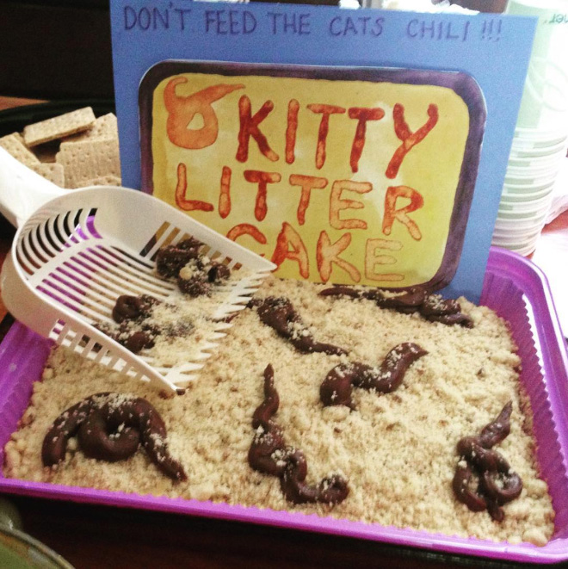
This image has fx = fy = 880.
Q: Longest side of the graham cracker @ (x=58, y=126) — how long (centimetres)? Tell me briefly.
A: Estimated 6.1 centimeters.
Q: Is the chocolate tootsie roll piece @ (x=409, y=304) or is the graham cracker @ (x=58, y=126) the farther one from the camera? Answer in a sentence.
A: It's the graham cracker.
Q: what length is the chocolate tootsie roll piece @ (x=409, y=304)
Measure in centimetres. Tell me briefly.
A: Probably 10.1 centimeters.
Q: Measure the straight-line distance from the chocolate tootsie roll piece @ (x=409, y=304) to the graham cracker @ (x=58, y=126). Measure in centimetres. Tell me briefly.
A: Approximately 33.5 centimeters.
